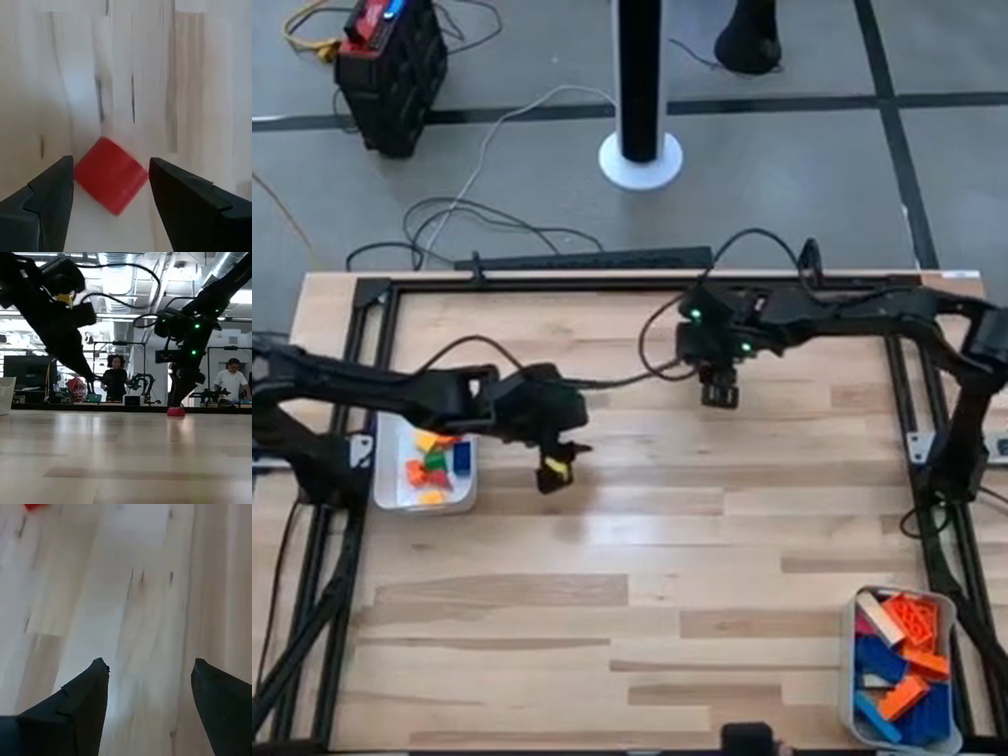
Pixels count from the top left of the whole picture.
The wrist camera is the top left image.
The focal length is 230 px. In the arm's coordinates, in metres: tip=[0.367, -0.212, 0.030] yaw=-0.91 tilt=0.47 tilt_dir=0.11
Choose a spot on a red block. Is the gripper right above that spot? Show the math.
Red block: at (109, 174)
Going straight down, the gripper lands at: (105, 162)
Gap right in the image ≈ 0.001 m
Gap up in the image ≈ -0.006 m
Image right, in the arm's axes = (cos(yaw), sin(yaw)) = (cos(-0.91), sin(-0.91)) = (0.614, -0.790)
Image up, in the arm's axes = (-sin(yaw), cos(yaw)) = (0.790, 0.614)
Move = gap right · image right + gap up · image up = 0.001 · (0.614, -0.790) + (-0.006) · (0.790, 0.614) = (-0.004, -0.004) m
Target = tip + move = (0.367, -0.212) + (-0.004, -0.004) = (0.363, -0.216) m
Distance to move = √((-0.004)² + (-0.004)²) = 0.006 m
Lined up (within 0.02 m)? 0.006 < 0.02, so yes
